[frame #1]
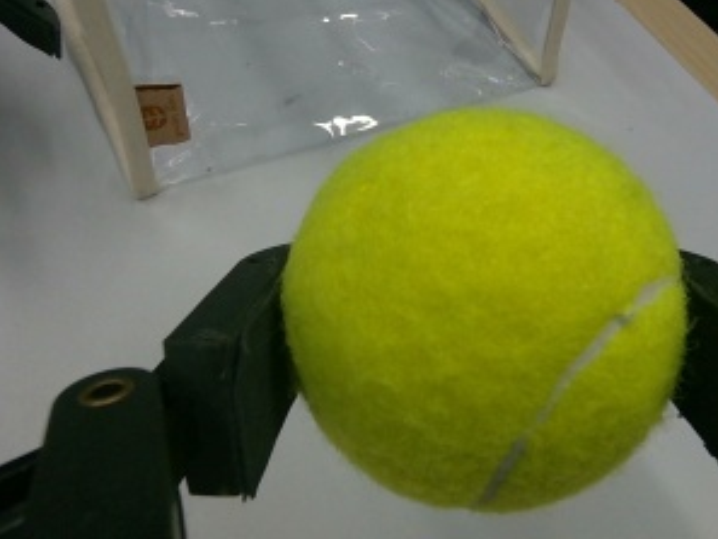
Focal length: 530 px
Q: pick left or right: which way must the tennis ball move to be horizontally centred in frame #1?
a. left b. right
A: a
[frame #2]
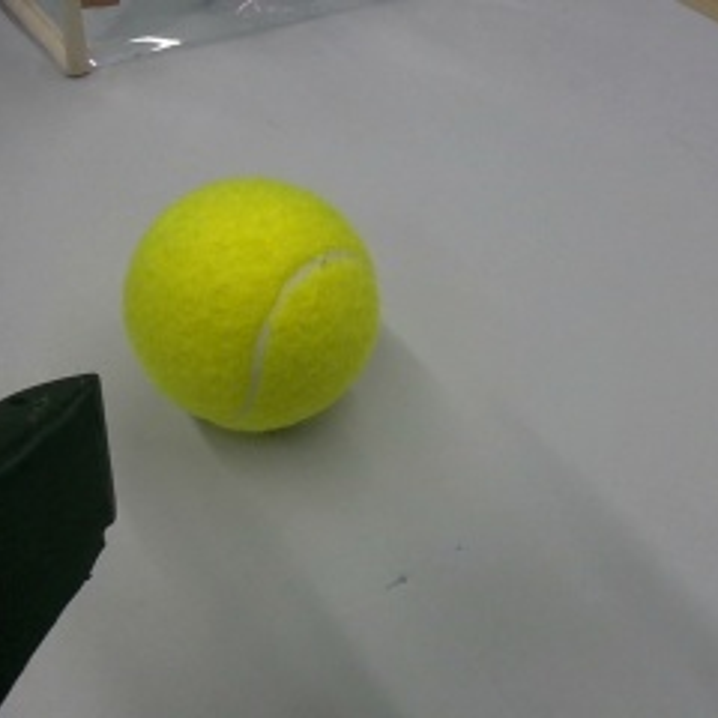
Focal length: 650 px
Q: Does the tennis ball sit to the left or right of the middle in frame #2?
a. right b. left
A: b
